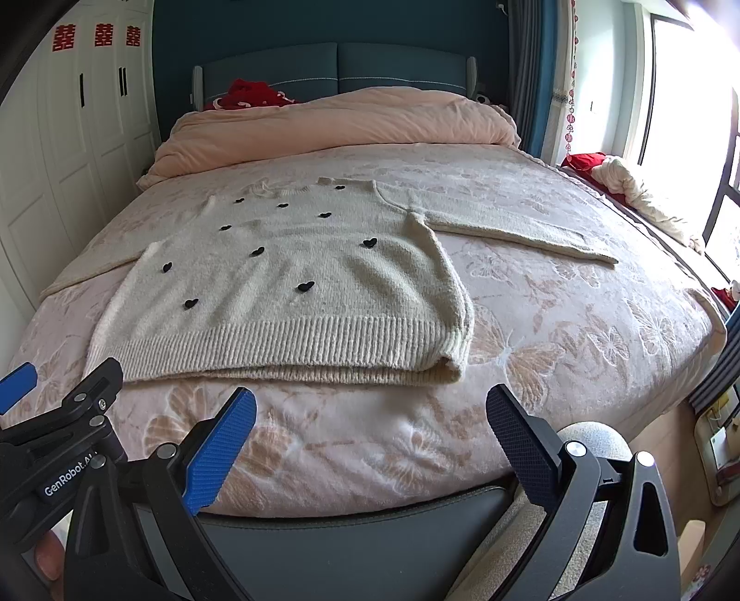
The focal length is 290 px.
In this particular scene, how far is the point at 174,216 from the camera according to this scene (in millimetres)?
431

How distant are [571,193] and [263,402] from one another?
0.935m

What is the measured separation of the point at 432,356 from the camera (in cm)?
19.9

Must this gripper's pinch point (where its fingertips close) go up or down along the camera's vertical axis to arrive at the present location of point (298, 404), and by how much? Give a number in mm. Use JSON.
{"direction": "down", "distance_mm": 25}

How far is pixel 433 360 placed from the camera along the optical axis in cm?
19.5

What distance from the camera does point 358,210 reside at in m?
0.426

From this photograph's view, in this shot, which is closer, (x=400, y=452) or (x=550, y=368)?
(x=400, y=452)

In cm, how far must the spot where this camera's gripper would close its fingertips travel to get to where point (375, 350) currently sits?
7.5

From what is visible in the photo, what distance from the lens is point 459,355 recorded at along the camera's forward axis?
19.8cm

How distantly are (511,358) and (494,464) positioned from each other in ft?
0.282

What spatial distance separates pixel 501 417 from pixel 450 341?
121 mm

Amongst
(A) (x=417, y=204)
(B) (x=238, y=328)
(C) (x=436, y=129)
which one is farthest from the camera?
(C) (x=436, y=129)

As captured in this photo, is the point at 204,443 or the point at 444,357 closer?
the point at 204,443

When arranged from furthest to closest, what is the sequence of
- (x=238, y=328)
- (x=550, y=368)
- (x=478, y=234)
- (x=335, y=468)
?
(x=478, y=234) → (x=238, y=328) → (x=550, y=368) → (x=335, y=468)

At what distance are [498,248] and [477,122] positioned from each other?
3.854ft

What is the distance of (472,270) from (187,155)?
961 mm

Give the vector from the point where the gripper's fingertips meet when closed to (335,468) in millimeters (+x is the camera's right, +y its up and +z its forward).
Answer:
(-21, -50, 9)

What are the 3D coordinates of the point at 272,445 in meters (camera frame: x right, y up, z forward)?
(-0.059, -0.082, 0.150)

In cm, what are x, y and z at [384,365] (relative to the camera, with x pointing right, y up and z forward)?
(0.9, -3.9, 19.5)

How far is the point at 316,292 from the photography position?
274mm

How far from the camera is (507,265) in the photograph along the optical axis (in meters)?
0.312

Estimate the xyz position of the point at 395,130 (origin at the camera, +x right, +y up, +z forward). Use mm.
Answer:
(95, 690, 953)

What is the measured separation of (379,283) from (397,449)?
0.551 ft

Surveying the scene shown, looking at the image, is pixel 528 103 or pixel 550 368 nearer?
pixel 550 368

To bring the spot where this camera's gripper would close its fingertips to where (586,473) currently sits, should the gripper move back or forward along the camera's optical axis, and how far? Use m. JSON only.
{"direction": "back", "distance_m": 0.082}

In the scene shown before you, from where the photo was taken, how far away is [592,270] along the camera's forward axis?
1.084 ft

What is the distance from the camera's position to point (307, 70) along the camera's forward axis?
123.0cm
